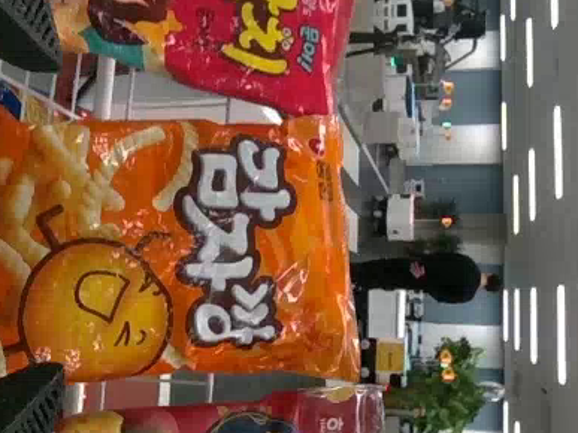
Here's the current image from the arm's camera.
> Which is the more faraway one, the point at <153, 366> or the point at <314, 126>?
point at <314, 126>
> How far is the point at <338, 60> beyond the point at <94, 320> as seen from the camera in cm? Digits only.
11.2
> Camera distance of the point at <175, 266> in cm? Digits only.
31.9
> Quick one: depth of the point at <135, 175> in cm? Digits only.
31.9
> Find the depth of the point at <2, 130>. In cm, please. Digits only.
30.5
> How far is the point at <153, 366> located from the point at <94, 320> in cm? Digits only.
4.0
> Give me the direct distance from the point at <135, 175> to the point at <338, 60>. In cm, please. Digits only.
17.6
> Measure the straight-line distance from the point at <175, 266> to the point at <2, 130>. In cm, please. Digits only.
11.4
